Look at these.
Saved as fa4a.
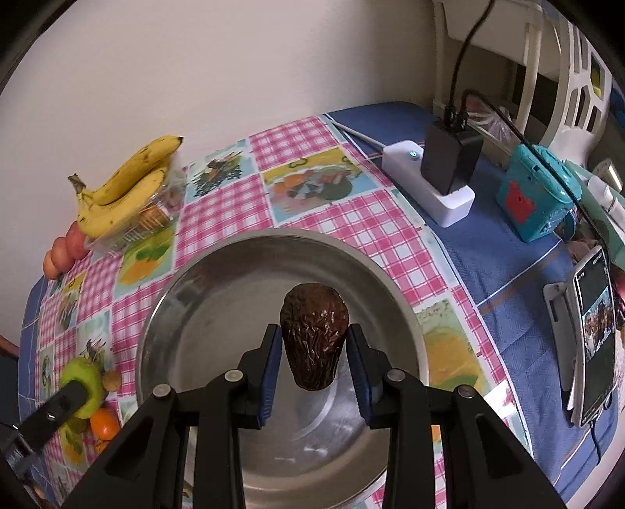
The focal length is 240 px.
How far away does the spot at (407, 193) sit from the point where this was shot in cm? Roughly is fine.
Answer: About 24cm.
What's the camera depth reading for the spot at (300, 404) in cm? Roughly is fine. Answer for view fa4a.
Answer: About 16cm.
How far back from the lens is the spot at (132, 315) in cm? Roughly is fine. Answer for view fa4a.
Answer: About 23cm.
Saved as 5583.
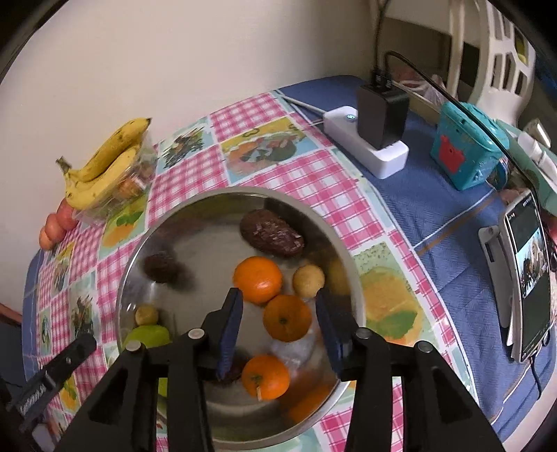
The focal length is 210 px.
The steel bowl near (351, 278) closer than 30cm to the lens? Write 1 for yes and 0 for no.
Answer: 1
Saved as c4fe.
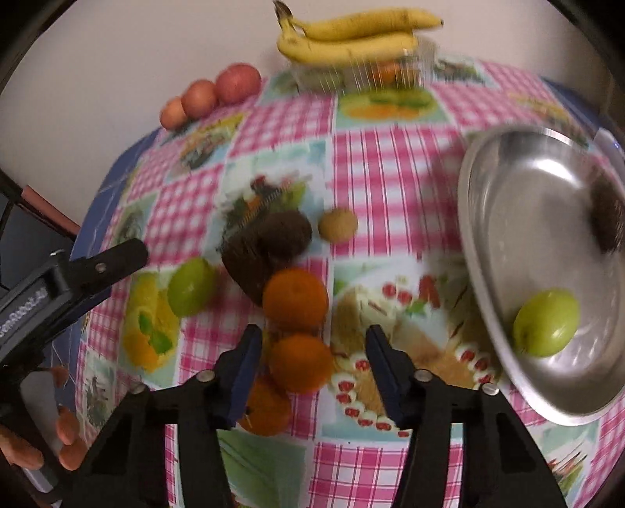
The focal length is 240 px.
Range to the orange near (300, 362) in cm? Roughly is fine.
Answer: About 12cm.
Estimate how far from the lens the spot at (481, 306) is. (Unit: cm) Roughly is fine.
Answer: About 10cm.
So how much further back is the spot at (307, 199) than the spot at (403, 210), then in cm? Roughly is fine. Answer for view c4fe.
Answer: About 3cm.
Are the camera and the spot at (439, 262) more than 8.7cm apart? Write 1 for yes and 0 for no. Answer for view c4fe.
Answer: 1
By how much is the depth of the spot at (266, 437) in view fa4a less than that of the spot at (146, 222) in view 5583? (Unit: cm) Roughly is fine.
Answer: 10cm.
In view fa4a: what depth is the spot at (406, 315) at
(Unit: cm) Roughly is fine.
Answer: About 15cm.
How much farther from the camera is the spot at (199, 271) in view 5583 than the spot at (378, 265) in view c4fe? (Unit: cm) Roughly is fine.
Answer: 5cm.
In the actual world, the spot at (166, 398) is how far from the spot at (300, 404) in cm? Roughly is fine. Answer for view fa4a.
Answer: About 12cm.
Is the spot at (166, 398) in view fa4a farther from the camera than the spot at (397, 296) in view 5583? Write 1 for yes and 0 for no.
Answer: 0
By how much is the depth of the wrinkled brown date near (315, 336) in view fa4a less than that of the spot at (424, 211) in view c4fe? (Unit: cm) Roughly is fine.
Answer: 5cm.
